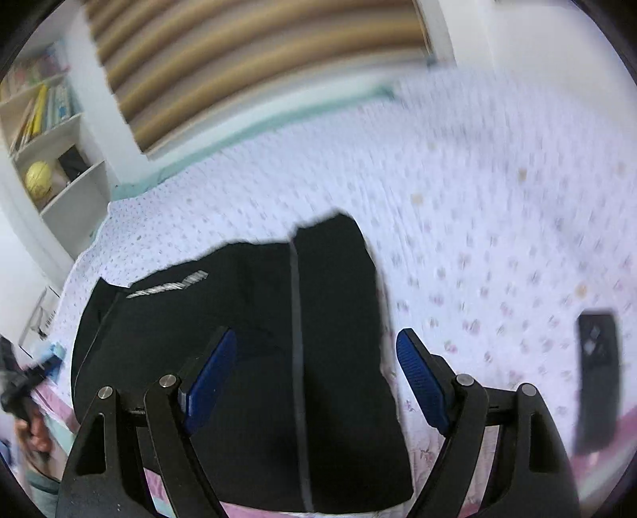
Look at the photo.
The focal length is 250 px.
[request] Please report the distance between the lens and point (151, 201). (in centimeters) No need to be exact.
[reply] 85
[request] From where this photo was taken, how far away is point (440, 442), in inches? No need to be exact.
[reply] 6
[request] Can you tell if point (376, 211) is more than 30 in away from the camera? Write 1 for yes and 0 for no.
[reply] 0
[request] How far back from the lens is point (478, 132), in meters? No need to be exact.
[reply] 0.36
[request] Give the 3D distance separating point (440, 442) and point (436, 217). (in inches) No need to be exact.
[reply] 11
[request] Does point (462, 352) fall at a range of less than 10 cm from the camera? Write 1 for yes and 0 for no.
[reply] 0
